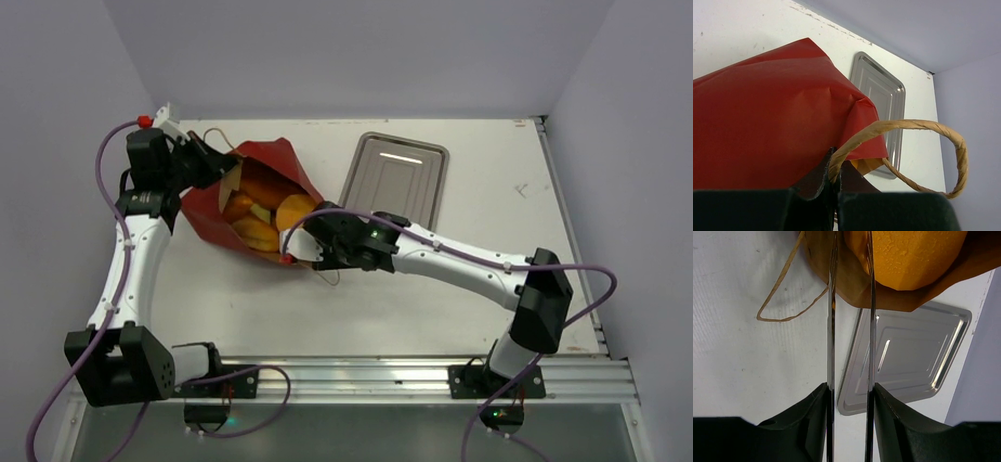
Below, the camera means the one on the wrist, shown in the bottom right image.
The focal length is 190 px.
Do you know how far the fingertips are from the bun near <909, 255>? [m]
0.146
